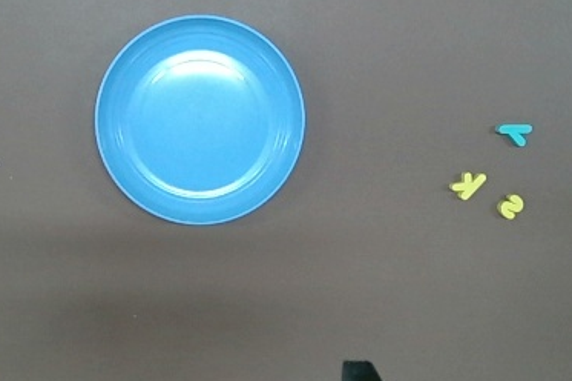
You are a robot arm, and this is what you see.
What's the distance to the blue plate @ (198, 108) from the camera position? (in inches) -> The blue plate @ (198, 108) sits about 22.7 in away.
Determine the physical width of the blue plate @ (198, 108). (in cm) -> Around 19.7 cm, I'd say.
